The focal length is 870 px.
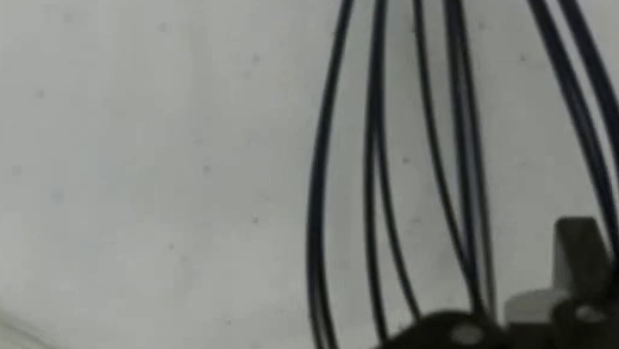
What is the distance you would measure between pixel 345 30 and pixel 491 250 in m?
0.06

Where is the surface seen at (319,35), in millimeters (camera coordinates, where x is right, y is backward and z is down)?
(2, -181, -28)

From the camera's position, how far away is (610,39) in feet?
0.58

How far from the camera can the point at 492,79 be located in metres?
0.18

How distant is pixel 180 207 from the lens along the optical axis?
7.57 inches

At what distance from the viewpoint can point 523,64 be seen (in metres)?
0.18

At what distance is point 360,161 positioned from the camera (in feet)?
0.61

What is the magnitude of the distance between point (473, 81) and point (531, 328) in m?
0.07

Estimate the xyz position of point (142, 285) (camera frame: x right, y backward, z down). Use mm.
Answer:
(-35, -198, 24)

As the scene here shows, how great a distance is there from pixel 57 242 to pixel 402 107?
0.08 metres

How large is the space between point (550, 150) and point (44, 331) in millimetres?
115

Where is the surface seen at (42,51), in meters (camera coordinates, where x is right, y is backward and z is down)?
(-0.051, -0.186, -0.024)

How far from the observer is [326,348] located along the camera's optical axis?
7.75 inches

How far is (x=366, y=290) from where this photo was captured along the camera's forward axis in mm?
193

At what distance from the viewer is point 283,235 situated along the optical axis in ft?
0.63

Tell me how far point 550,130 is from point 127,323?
0.10 meters

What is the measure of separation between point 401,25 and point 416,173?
1.24 inches

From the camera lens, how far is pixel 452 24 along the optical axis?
0.584ft
